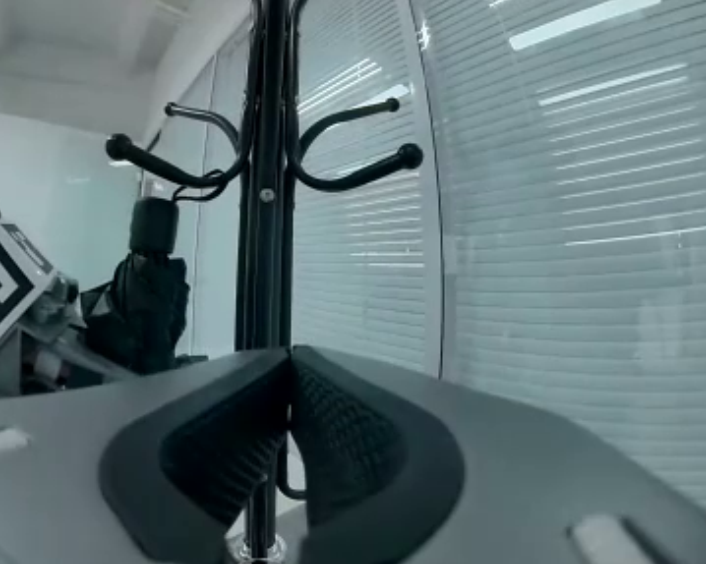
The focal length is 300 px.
Question: Which is more close to camera, point (30,215) or point (417,303)?
Answer: point (417,303)

Question: Tell me if point (390,323) is farther away than point (465,372).
Answer: yep

Question: what is distance of point (374,411) to the camera
Answer: roughly 7.7 centimetres

Question: Range to point (366,128)?
Answer: roughly 72.9 centimetres

Question: From the camera, how far is point (535,12)?
Answer: roughly 42.8 centimetres

